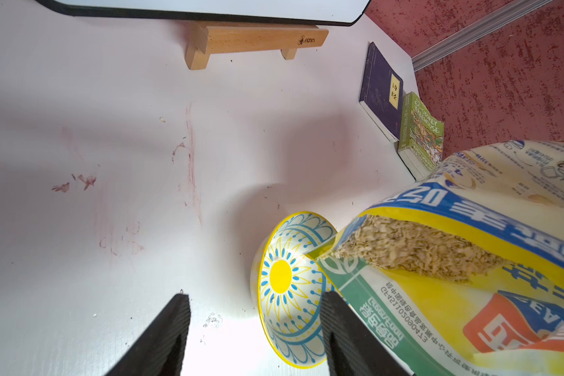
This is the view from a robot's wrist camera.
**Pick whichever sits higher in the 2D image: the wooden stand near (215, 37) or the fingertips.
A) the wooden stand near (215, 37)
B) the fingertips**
A

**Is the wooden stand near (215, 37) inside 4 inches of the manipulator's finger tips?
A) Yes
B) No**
B

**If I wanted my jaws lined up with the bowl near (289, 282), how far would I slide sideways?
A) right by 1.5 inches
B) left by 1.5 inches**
A

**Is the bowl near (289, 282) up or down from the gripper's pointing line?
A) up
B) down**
B

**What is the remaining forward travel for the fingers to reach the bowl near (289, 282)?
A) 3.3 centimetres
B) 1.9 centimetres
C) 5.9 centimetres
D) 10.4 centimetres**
D

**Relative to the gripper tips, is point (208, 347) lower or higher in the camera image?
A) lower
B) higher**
A

